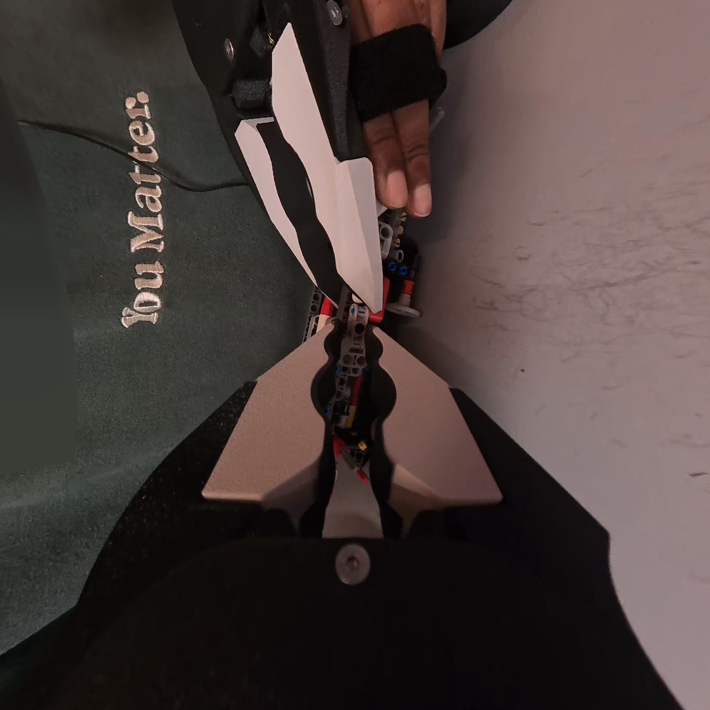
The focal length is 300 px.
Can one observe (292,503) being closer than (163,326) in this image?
Yes

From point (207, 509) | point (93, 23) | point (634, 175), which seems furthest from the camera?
point (93, 23)

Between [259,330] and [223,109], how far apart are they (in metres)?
0.116

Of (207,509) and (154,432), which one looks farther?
(154,432)

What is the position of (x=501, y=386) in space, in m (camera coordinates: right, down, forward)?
(0.070, 0.015, 0.141)

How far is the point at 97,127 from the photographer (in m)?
0.152

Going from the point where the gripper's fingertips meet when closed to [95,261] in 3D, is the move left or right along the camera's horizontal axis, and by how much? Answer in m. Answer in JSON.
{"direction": "left", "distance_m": 0.135}

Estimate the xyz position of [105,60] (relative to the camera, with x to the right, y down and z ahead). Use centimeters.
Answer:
(-12.8, -15.2, 15.3)

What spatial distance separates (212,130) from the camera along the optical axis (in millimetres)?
176

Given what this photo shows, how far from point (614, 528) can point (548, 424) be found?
38 millimetres

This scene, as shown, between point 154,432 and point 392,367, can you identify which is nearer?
point 392,367

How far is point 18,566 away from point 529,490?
0.802 ft

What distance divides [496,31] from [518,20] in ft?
0.044

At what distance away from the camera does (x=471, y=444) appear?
7.5 cm

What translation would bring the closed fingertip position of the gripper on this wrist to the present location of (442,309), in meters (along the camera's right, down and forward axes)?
(0.052, -0.012, 0.023)

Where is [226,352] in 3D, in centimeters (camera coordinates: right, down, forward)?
(-8.2, -0.2, 19.1)

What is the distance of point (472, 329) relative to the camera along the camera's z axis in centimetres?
15.8

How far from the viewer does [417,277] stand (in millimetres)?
197

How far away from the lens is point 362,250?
0.126m

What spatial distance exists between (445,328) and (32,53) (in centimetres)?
24.1

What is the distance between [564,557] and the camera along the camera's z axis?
0.178 ft

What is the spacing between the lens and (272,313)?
0.202m

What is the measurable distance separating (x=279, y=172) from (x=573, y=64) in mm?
136

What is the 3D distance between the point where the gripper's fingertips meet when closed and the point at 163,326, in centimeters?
11.3

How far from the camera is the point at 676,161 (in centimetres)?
9.9

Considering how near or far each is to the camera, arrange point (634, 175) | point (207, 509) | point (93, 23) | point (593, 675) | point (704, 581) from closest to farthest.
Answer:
point (593, 675) → point (207, 509) → point (704, 581) → point (634, 175) → point (93, 23)

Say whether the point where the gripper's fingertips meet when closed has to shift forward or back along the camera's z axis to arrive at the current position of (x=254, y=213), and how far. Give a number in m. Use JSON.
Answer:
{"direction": "forward", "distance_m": 0.038}
